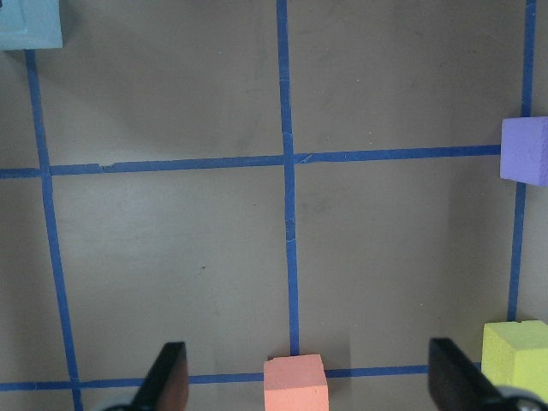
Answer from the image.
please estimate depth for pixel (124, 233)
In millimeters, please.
412
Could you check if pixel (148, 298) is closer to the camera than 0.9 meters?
yes
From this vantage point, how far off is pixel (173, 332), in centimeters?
43.2
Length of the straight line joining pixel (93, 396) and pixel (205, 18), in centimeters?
42.1
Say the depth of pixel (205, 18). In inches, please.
14.8
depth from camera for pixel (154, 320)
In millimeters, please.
429
